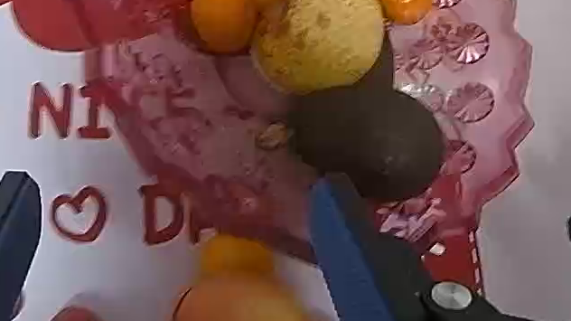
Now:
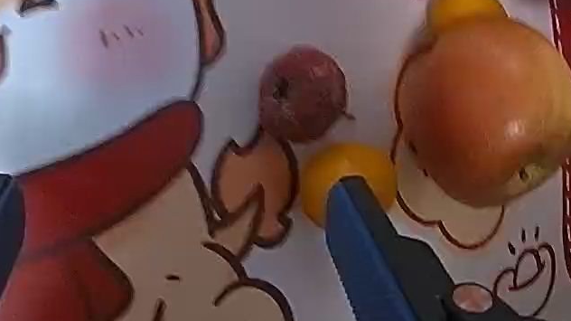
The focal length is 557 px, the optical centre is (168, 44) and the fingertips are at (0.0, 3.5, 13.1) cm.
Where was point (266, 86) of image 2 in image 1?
out of view
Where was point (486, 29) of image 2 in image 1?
[229, 280]
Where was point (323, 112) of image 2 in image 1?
out of view
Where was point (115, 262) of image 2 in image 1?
out of view
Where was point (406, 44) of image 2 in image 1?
[180, 286]
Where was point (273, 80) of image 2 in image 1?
out of view
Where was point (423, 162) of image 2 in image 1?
out of view
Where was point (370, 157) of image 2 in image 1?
out of view
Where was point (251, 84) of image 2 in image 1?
out of view
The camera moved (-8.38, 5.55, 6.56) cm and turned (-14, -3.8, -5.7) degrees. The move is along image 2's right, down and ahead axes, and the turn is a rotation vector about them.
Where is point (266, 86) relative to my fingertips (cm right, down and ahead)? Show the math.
Same point in image 1: out of view, so can't triangulate
Depth ≈ 19.2 cm
Right of the camera = (x - centre x) × depth / focal length = (266 - 168) × 19.2 / 557 = 3.4 cm
Down from the camera = (y - centre y) × depth / focal length = (86 - 44) × 19.2 / 557 = 1.4 cm
Offset = (right, down, depth) - fingertips = (3.4, 1.4, 19.2) - (0.0, 3.5, 13.1) = (3.4, -2.1, 6.1) cm
Would closing now pinch that exact spot? no
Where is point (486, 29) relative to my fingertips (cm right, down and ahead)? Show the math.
Same point in image 1: (229, 280)
Lens distortion: too large to triangulate
Depth ≈ 17.2 cm
Right of the camera ≈ 11.1 cm
Down from the camera ≈ -0.5 cm
Offset = (right, down, depth) - fingertips = (11.1, -0.5, 17.2) - (0.0, 3.5, 13.1) = (11.1, -4.0, 4.1) cm
Would closing now pinch that exact spot? no
